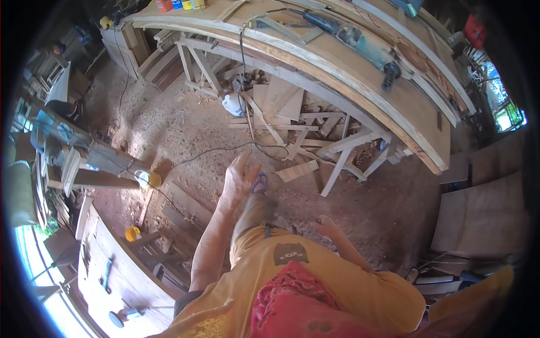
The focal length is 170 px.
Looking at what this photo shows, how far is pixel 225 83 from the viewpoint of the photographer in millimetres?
1497

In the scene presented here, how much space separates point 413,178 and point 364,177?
922 millimetres

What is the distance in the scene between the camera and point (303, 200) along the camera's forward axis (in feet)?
4.448

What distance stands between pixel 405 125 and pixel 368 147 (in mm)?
1068

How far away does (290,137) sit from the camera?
4.698 ft

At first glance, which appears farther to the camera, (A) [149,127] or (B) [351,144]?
(A) [149,127]

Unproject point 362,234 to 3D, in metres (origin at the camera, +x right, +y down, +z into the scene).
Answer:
(0.823, 0.578, 1.321)

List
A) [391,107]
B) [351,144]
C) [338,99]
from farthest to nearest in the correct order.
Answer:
[351,144] > [338,99] > [391,107]

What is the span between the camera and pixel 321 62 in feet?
1.597

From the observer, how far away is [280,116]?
52.58 inches

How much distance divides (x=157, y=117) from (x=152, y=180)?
2.218ft

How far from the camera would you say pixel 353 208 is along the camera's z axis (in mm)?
1367

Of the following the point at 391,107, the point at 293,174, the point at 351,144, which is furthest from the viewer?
the point at 293,174

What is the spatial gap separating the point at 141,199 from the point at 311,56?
1.829 metres

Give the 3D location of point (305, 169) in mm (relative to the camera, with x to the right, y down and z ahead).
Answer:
(281, 1, 1395)

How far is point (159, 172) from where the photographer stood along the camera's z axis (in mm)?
1383

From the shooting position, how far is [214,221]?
0.429 m

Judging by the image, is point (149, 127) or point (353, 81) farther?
point (149, 127)

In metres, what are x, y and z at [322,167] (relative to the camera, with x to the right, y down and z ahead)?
(0.425, -0.016, 1.404)

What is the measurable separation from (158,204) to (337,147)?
5.313 feet

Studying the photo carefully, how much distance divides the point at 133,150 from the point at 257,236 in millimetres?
1817

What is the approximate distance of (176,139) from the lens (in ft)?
4.559
